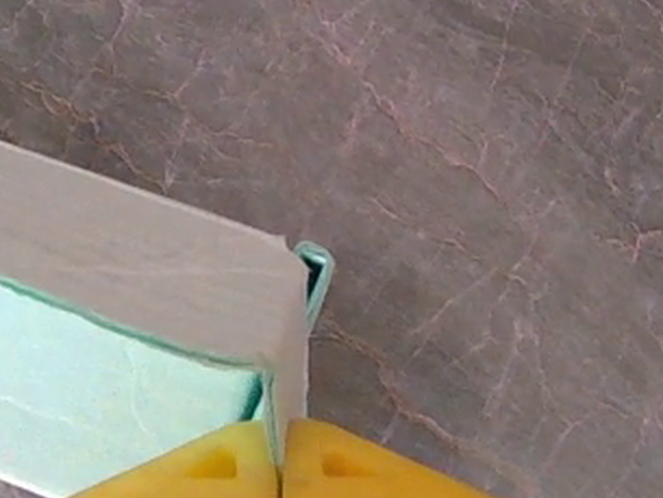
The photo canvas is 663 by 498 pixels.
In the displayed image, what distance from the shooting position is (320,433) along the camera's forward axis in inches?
3.53

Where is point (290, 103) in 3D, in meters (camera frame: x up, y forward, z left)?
(0.038, 0.217, 0.011)

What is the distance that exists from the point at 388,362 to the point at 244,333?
4.56 inches

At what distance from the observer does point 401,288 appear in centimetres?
21.5

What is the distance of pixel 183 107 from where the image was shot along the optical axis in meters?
0.22

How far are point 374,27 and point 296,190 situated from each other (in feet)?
0.15

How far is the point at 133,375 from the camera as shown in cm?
10.4

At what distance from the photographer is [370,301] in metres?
0.21

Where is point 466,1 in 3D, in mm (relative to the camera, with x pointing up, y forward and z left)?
(64, 217, -35)

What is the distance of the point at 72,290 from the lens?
10.0 cm

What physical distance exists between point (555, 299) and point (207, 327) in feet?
0.43

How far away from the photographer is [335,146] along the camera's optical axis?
0.22 meters

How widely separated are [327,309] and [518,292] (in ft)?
0.15

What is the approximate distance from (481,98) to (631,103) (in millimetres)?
37

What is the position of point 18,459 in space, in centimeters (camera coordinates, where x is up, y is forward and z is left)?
(-2.9, 11.8, 4.3)

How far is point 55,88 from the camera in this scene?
21.9 cm

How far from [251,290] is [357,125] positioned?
0.386ft

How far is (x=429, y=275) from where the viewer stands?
8.45 inches
